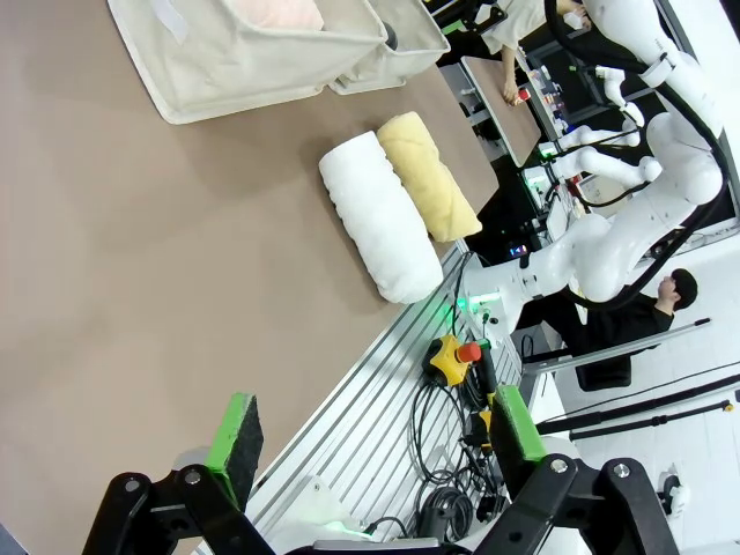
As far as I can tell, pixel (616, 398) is 239.7 centimetres from the camera.
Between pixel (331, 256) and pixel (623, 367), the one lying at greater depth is pixel (623, 367).
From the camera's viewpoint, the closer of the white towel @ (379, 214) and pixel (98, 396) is pixel (98, 396).
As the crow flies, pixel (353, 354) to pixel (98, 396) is 27.9 centimetres.
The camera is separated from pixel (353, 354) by 46.5 centimetres.
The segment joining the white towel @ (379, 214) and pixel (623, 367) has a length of 245.4 centimetres.
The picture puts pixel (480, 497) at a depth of 82.3 centimetres.
